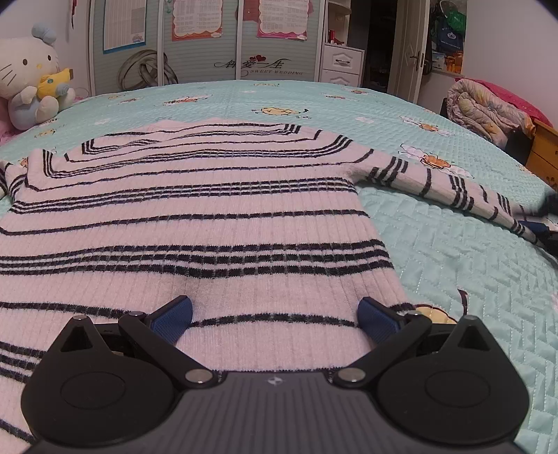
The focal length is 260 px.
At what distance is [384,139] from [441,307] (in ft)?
1.370

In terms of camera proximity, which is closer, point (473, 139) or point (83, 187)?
point (83, 187)

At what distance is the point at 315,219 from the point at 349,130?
0.365 meters

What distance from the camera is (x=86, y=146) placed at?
13.42 inches

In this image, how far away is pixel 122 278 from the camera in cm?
14.1

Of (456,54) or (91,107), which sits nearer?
(91,107)

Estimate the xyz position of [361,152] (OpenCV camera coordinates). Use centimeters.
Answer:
(11.7, -11.3, 32.0)

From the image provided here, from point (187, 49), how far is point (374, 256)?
2.365 m

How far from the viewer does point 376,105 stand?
0.818 metres

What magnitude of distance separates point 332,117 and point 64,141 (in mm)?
657

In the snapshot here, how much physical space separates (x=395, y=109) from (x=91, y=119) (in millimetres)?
1064

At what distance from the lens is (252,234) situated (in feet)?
0.596

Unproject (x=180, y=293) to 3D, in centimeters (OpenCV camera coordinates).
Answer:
(-5.3, 3.2, 13.8)

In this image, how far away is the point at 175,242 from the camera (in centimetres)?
17.0

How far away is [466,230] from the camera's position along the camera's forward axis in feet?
0.729

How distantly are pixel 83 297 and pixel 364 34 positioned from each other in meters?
5.064

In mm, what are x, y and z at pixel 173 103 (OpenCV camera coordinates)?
(-308, -406, 673)

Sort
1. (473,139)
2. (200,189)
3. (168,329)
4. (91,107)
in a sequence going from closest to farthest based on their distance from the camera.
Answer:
(168,329)
(200,189)
(473,139)
(91,107)

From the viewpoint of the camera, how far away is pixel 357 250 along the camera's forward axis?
17.1 centimetres

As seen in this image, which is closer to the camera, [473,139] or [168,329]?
[168,329]

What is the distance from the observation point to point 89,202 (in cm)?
20.9

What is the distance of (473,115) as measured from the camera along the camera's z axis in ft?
3.565

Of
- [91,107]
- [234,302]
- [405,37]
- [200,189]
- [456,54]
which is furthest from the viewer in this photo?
[405,37]
